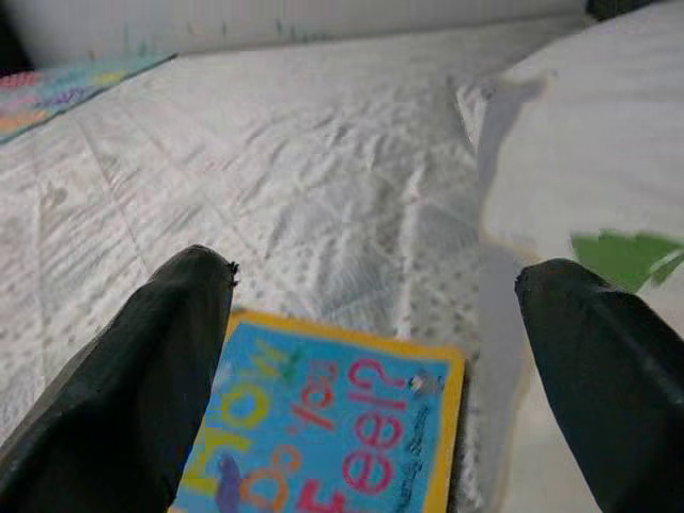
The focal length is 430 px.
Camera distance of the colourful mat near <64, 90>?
Roughly 121.3 cm from the viewpoint.
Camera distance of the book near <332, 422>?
Roughly 26.9 cm from the viewpoint.
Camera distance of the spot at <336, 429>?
Roughly 26.5 cm from the viewpoint.
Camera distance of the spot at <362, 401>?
Roughly 28.0 cm from the viewpoint.
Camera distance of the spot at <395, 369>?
Roughly 29.9 cm from the viewpoint.
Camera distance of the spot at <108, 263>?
Roughly 45.2 cm from the viewpoint.
